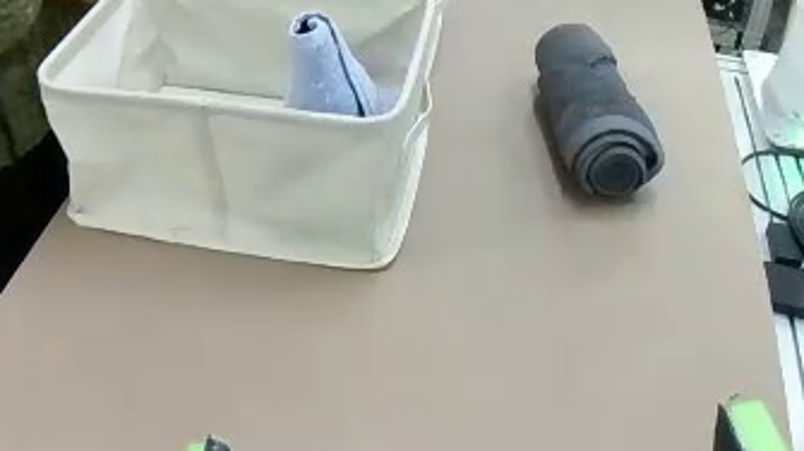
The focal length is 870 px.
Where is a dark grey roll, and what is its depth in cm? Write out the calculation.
Position in the image: (606, 142)
Edges: (548, 136), (630, 91)
Apparent span = sqrt((630 - 548)^2 + (136 - 91)^2) = 94 px
Actual span ≈ 8.3 cm
Depth = focal length * actual span / apparent span = 870 * 8.3 / 94 = 76.8 cm
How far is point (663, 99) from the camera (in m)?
0.875
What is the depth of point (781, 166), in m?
1.038
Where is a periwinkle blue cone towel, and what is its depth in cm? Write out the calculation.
Position in the image: (332, 82)
Edges: (331, 115), (337, 26)
Apparent span = sqrt((337 - 331)^2 + (115 - 26)^2) = 89 px
Actual span ≈ 6.2 cm
Depth = focal length * actual span / apparent span = 870 * 6.2 / 89 = 60.6 cm
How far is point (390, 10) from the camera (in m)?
0.756
